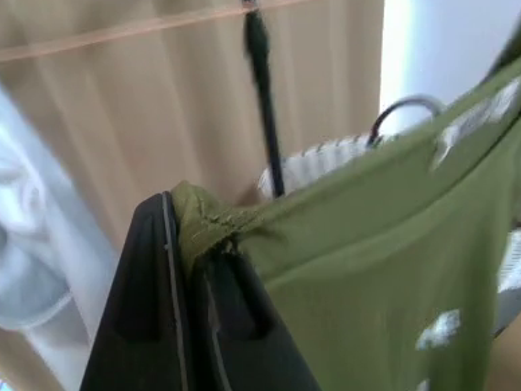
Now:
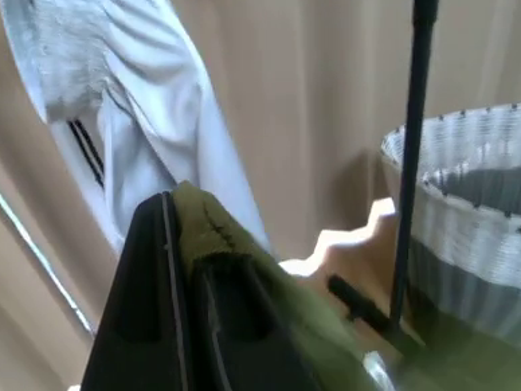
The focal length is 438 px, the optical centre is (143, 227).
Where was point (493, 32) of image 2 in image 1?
[332, 78]
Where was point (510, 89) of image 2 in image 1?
[357, 121]
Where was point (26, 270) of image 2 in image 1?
out of view
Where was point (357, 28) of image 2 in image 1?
[219, 85]
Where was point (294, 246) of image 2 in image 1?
hidden
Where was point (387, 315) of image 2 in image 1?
hidden
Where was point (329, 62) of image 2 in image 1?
[200, 116]
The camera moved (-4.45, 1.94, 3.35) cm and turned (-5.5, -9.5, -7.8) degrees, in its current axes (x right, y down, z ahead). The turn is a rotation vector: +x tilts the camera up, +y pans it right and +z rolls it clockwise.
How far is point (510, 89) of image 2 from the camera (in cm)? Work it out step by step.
Match in image 1: (357, 121)
Lens distortion: too large to triangulate
Estimated depth ≈ 98.0 cm
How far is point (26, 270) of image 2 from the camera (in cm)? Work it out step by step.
Match in image 1: out of view, so can't triangulate
Estimated depth ≈ 74.2 cm
